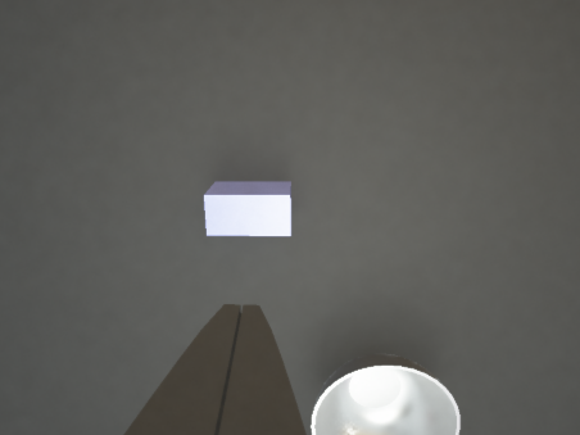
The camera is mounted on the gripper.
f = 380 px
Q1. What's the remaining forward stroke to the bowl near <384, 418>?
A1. 22.5 centimetres

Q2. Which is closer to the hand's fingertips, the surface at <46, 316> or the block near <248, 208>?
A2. the block near <248, 208>

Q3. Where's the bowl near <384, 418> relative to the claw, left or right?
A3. right

